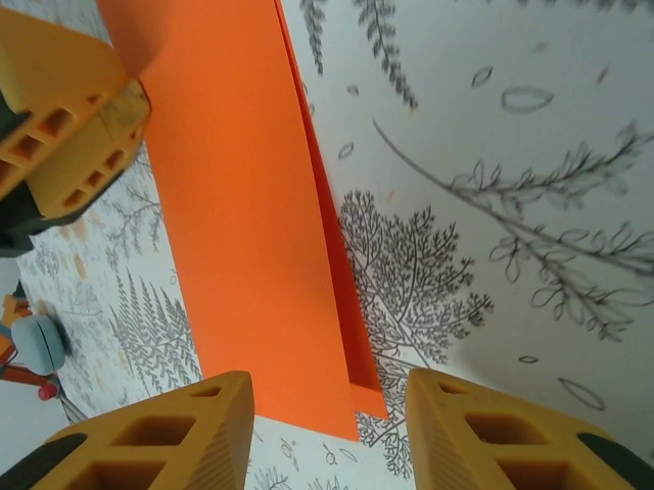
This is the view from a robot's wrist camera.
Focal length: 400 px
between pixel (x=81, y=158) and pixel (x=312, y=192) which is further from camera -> pixel (x=81, y=158)
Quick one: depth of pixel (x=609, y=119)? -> around 6.5 centimeters
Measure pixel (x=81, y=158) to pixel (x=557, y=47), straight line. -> around 16.3 centimeters
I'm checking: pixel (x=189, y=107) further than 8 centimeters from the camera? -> yes
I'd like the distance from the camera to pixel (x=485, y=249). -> around 8.6 centimeters
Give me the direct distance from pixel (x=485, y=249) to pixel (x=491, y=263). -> around 0.3 centimeters
